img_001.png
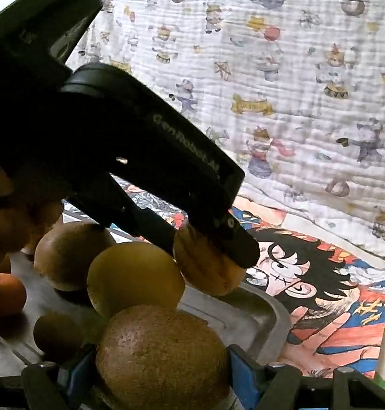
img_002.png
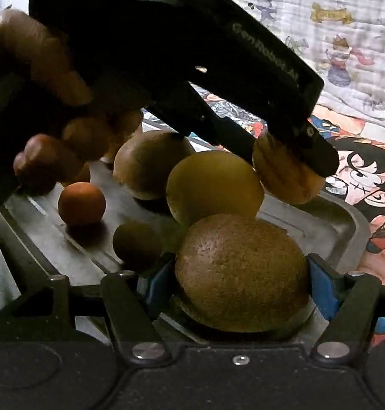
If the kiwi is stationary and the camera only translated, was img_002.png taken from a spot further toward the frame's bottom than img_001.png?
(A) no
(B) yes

B

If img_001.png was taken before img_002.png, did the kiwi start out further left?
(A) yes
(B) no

A

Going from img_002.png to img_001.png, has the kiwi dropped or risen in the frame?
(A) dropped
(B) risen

A

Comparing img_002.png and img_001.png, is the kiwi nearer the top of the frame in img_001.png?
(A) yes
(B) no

B

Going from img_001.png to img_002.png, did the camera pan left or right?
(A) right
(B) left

B

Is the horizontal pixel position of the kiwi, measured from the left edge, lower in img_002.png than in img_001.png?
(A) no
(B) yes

A

